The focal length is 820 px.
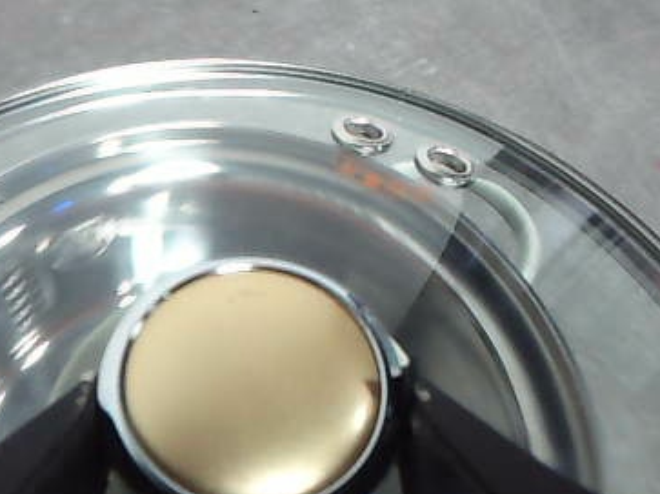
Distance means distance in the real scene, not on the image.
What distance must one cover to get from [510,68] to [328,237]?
0.383m

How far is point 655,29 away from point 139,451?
58.1 centimetres

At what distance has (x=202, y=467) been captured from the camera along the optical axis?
10.5 centimetres

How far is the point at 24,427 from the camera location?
105 millimetres

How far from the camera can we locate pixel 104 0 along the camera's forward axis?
0.533m

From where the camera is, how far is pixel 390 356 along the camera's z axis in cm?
12.4

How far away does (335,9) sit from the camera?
561 millimetres

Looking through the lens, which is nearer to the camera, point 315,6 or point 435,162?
point 435,162

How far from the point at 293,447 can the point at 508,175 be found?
0.403ft

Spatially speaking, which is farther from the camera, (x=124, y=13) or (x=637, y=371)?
(x=124, y=13)

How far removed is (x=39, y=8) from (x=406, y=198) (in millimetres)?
399

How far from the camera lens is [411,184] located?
21.1cm

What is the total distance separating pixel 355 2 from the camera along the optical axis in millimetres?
569

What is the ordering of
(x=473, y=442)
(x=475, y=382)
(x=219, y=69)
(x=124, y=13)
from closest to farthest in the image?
(x=473, y=442)
(x=475, y=382)
(x=219, y=69)
(x=124, y=13)

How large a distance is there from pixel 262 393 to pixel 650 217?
0.440 meters

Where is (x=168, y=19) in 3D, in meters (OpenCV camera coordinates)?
(-0.106, -0.150, 0.532)

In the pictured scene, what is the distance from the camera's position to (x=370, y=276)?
8.25 inches

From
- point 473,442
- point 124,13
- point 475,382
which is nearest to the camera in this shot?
point 473,442

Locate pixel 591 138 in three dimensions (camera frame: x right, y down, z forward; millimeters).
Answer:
(162, -68, 532)

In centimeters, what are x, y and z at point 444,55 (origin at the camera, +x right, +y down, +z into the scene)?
(7.5, -12.7, 55.3)

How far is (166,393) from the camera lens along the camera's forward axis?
11.1 centimetres

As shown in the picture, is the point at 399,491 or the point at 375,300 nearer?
the point at 399,491

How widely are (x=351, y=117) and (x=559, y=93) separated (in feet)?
1.202
